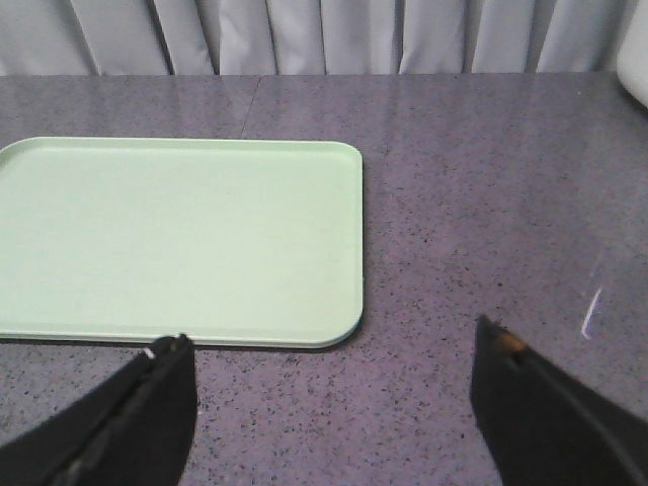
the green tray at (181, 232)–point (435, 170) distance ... 10 in.
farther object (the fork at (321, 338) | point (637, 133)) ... No fork in this image.
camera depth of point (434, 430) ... 11 in.
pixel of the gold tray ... Gold tray not found.
